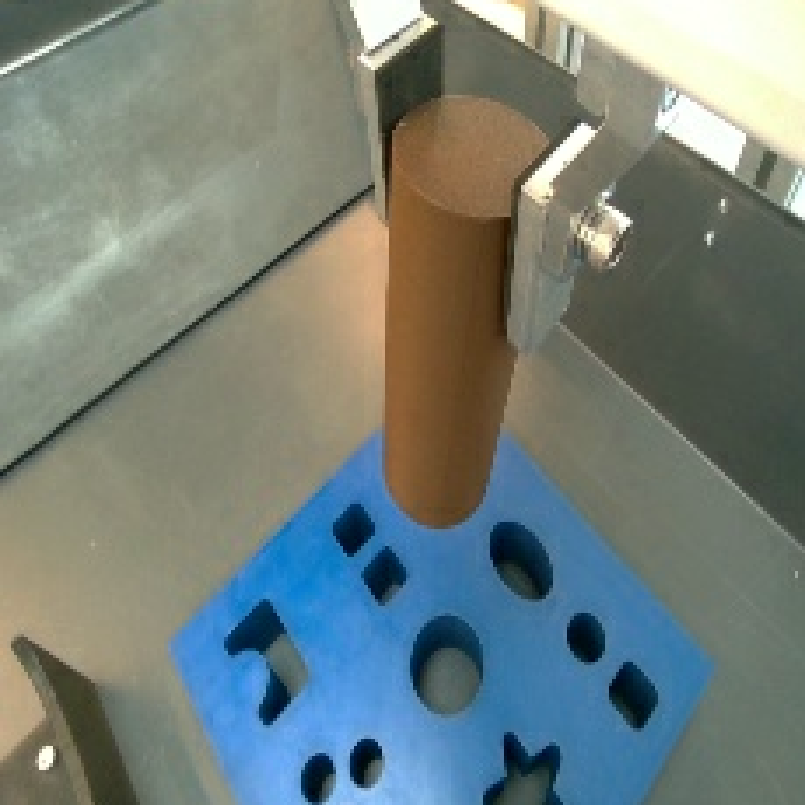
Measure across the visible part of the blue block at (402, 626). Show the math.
Real size ≈ 29.8 cm
Edges: (183, 626), (677, 626)
Size in pixels = 677 - 183 = 494 px
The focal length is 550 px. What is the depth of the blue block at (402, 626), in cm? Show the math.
Distance from the camera = focal length · real size / size in pixels = 550 · 29.8 / 494 = 33.2 cm
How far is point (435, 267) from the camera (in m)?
0.13
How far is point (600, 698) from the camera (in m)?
0.30
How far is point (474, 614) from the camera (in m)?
0.33
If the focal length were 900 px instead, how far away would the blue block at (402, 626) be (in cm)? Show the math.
Distance from the camera = focal length · real size / size in pixels = 900 · 29.8 / 494 = 54.3 cm
